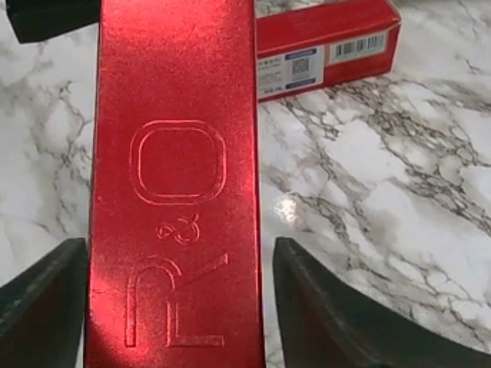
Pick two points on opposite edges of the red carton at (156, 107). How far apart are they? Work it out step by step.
Real size ≈ 3.8 cm
Endpoints: (98, 107), (255, 107)
Size in the image = 255 − 98 = 157 px
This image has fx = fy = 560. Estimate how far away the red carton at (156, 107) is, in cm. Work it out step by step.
Depth = focal length × real size ÷ size in the image = 560 × 3.8 ÷ 157 = 13.6 cm
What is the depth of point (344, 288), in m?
0.106
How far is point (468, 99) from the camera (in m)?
0.415
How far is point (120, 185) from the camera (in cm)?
13.2
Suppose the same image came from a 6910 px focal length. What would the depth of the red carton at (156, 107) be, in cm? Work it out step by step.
Depth = focal length × real size ÷ size in the image = 6910 × 3.8 ÷ 157 = 167.2 cm
